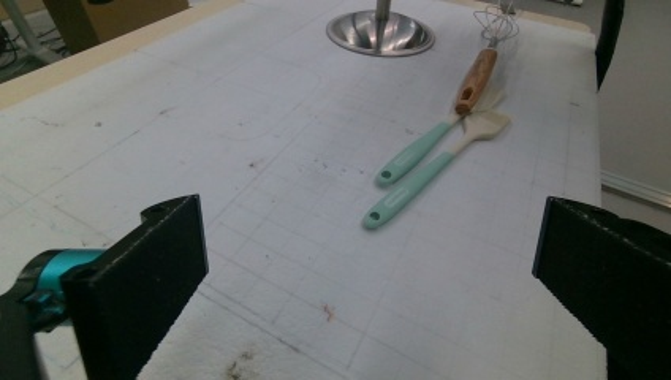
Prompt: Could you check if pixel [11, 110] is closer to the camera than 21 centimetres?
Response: No.

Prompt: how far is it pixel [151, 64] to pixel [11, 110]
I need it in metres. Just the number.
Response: 0.135

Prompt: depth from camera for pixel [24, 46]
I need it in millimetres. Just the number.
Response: 1496

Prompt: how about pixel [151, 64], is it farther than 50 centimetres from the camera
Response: No.

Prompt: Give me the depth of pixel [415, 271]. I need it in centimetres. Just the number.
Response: 21.9

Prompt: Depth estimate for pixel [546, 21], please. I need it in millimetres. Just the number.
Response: 544

